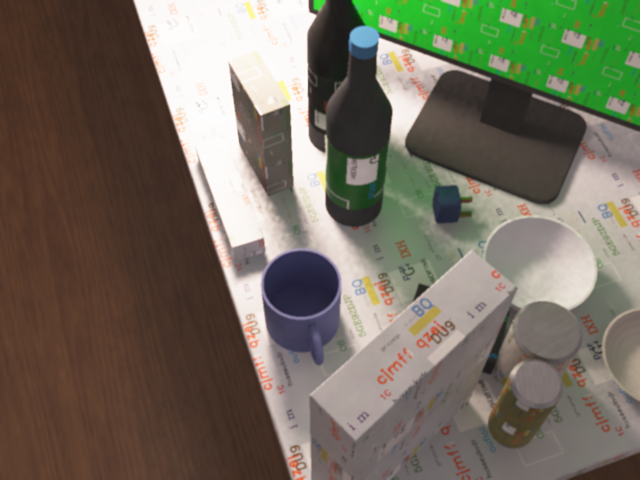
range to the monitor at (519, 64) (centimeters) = 103.5
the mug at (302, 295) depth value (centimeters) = 102.8
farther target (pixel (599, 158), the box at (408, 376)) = pixel (599, 158)
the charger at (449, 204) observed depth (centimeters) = 105.3
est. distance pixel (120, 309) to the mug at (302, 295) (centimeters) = 93.4
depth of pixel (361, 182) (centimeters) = 100.1
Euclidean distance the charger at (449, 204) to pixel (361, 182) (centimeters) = 12.7
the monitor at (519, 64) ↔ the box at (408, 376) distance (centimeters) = 51.3
